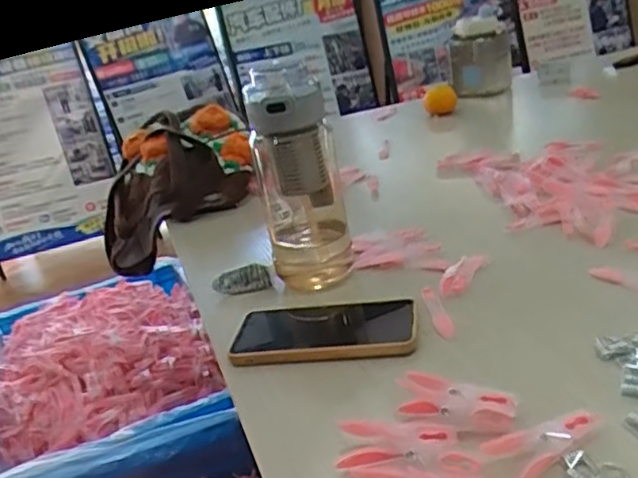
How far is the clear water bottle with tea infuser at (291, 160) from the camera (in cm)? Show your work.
Edges: (276, 59), (319, 289)
True size ≈ 22.0 cm
Size in the image = √((319 - 276)² + (289 - 59)²) = 234 px
Focal length ≈ 630 px
Distance from the camera = focal length × true size / size in the image = 630 × 22.0 / 234 = 59.2 cm
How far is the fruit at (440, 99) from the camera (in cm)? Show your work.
Edges: (422, 99), (457, 99)
True size ≈ 6.6 cm
Size in the image = 457 - 422 = 35 px
Distance from the camera = focal length × true size / size in the image = 630 × 6.6 / 35 = 118.8 cm
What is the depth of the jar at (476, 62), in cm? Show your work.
Edges: (480, 16), (480, 97)
True size ≈ 16.5 cm
Size in the image = 97 - 16 = 81 px
Distance from the camera = focal length × true size / size in the image = 630 × 16.5 / 81 = 128.3 cm
